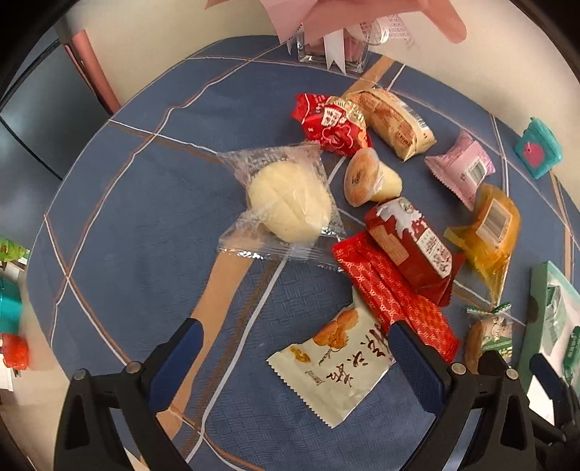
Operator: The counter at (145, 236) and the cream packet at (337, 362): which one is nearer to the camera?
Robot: the cream packet
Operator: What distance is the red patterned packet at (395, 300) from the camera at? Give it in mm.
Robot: 127mm
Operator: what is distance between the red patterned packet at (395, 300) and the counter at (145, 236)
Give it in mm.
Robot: 210mm
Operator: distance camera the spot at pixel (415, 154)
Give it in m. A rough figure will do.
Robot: 0.18m
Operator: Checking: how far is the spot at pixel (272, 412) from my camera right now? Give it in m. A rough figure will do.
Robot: 0.13m
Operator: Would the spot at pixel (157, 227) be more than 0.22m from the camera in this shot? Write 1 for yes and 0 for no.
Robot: 0
